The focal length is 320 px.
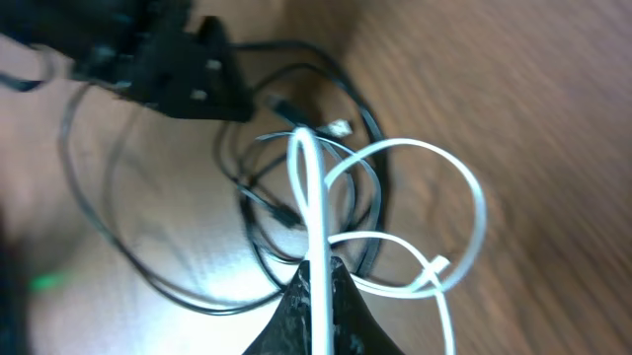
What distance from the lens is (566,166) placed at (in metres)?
0.217

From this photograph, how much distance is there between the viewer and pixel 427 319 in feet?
0.726

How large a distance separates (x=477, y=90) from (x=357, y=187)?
0.118m

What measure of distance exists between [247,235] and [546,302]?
0.219 metres

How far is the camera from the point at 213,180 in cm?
29.0

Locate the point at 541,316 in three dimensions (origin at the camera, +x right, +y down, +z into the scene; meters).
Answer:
(0.147, 0.090, 0.204)

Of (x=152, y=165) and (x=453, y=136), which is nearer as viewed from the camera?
(x=453, y=136)

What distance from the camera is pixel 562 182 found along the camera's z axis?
0.708 feet

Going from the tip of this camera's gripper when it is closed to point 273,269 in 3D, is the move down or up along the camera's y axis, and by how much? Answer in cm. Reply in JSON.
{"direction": "down", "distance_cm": 4.1}

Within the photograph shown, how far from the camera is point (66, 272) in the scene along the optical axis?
0.316m

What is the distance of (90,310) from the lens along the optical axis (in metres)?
0.300

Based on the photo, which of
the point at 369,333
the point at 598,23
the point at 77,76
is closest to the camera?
the point at 369,333

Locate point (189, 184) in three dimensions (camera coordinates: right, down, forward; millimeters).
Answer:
(-115, 8, 297)

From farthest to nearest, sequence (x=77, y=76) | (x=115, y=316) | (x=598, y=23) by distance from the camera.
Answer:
1. (x=115, y=316)
2. (x=598, y=23)
3. (x=77, y=76)

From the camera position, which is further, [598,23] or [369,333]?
[598,23]

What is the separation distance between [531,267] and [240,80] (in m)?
0.235

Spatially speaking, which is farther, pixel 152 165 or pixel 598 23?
pixel 152 165

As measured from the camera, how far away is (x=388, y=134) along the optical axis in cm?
25.5

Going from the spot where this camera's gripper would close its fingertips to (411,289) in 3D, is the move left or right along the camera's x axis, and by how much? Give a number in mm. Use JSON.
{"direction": "right", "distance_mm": 70}

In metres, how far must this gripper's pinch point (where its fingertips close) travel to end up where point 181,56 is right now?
0.153

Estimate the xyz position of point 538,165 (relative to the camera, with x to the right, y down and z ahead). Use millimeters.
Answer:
(157, -8, 222)

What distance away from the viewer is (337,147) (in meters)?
0.263

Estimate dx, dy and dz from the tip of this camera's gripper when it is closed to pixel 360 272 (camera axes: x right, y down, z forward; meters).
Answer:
(0.036, 0.037, 0.145)

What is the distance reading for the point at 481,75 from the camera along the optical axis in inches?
9.64

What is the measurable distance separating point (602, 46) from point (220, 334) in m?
0.360

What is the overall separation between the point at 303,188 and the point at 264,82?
109mm

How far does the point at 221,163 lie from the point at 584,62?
29.3 centimetres
